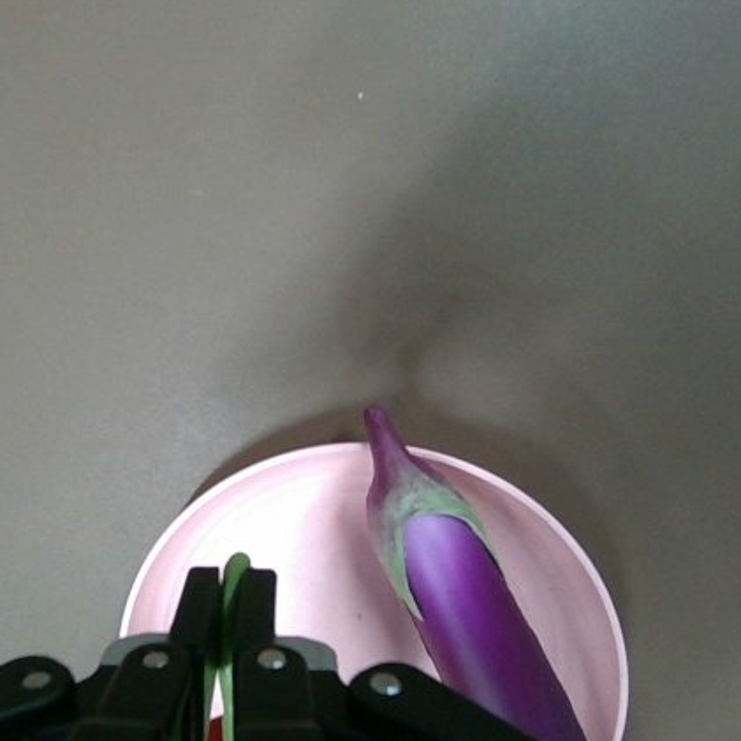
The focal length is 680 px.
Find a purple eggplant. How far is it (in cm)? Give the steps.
Pixel: (437, 555)
Endpoints: (415, 624), (504, 580)
Size in the image = √((504 - 415)² + (624 - 580)²) = 99 px
Physical size ≈ 3.4 cm
Distance from the camera = focal length × physical size / size in the image = 680 × 3.4 / 99 = 23.4 cm
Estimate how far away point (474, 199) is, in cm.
25.9
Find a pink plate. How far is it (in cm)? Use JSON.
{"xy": [293, 511], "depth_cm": 28.0}
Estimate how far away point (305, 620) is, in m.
0.288
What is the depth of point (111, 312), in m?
0.282
